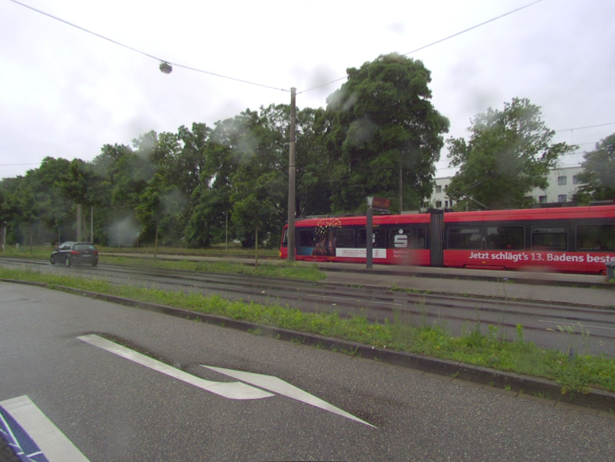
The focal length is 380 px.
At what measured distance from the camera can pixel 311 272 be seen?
1709cm

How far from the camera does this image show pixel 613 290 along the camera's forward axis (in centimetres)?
1200

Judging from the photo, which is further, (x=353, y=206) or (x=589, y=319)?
(x=353, y=206)

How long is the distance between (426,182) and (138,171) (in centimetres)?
4420

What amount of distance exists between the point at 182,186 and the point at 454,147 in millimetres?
40318

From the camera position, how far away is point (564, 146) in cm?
5567

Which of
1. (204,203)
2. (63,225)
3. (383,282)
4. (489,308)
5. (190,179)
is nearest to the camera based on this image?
(383,282)

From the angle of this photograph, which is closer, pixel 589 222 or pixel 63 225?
pixel 589 222

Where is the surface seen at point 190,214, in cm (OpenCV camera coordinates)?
(-1593, -221, 5220)

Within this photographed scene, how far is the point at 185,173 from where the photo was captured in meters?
55.6

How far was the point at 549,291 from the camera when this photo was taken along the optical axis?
12197mm

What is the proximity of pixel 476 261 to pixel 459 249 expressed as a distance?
106 centimetres

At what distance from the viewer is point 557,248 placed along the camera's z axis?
720 inches

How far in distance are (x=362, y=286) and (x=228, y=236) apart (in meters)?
33.1

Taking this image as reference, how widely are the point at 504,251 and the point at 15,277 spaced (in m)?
21.6

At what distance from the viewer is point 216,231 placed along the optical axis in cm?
4609

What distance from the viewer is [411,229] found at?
22995mm

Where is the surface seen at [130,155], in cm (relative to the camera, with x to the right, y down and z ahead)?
(-3223, -1340, 6993)

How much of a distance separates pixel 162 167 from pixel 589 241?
58630 millimetres

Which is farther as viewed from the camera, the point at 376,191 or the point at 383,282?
the point at 376,191

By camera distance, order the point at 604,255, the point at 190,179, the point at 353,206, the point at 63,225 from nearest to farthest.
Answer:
1. the point at 604,255
2. the point at 353,206
3. the point at 190,179
4. the point at 63,225

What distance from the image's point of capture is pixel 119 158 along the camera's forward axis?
2638 inches

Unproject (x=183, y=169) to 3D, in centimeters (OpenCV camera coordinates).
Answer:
(-1763, -844, 5428)
